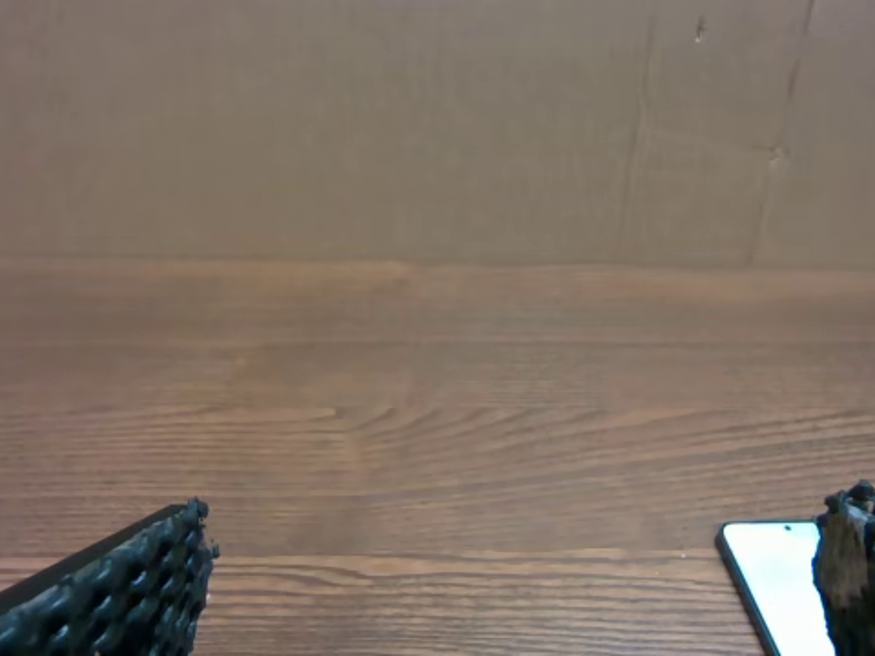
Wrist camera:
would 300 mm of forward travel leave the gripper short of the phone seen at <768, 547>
No

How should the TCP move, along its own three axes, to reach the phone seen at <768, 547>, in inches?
right by 5.6, down by 6.3 and forward by 6.0

